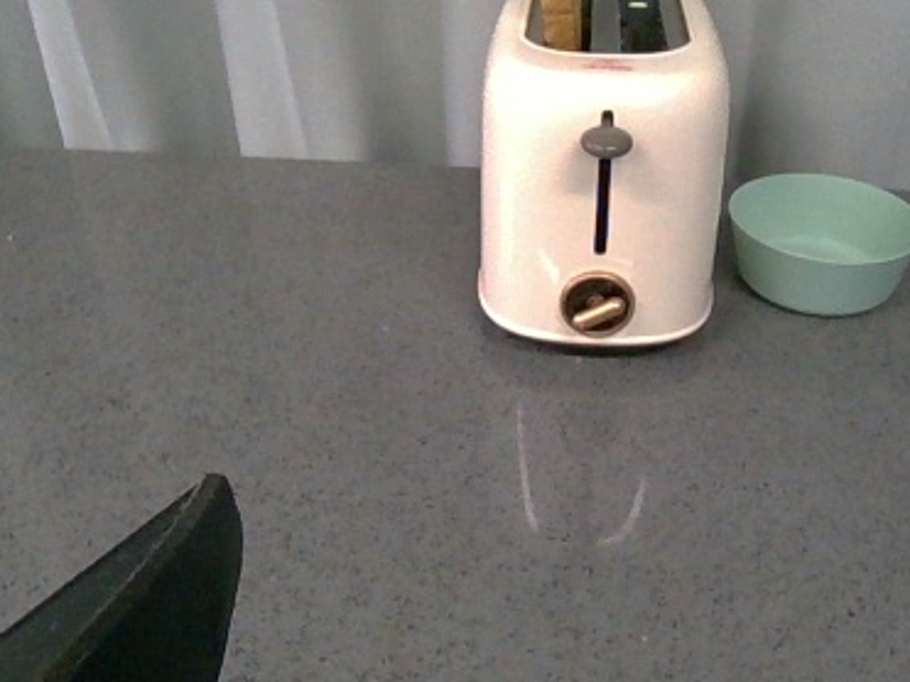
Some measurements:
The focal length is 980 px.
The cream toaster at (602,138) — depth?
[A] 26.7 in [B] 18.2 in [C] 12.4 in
[B] 18.2 in

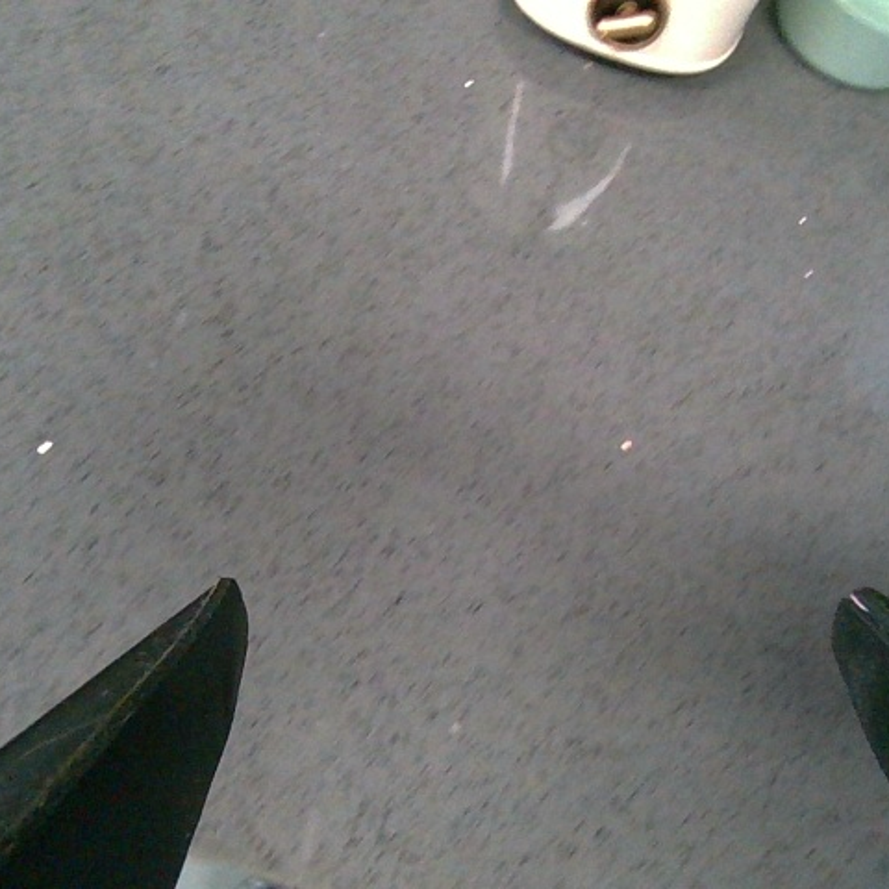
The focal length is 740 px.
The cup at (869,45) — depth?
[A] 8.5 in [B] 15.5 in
[B] 15.5 in

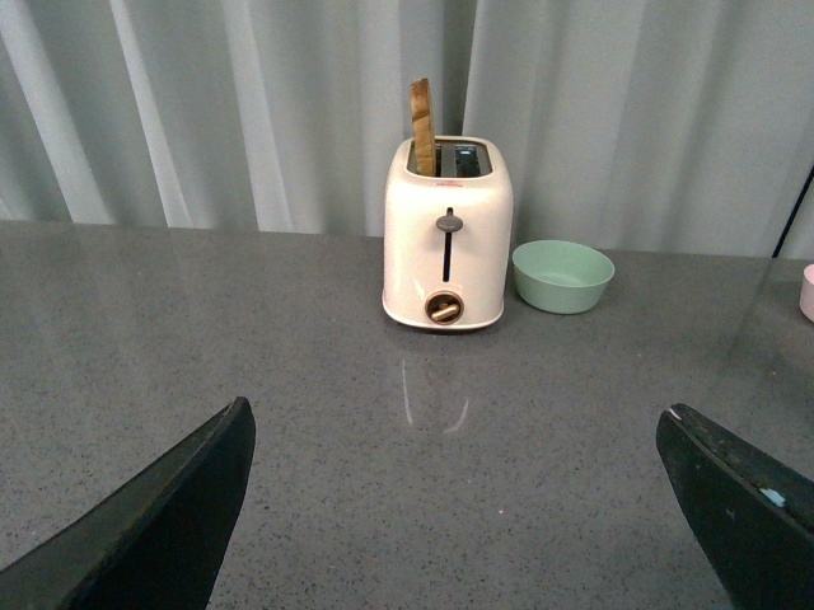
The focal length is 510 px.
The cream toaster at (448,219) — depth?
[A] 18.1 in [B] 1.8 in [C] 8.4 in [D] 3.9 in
[A] 18.1 in

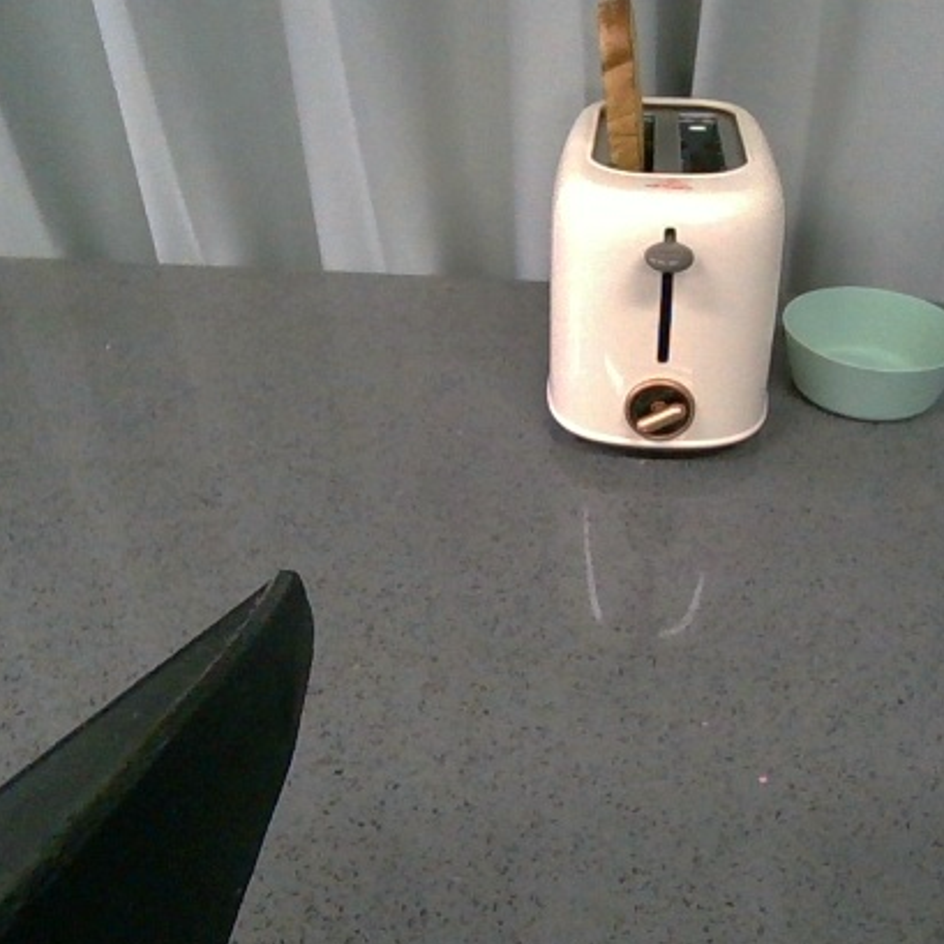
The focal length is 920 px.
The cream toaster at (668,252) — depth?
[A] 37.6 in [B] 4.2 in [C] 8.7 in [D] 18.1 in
[D] 18.1 in

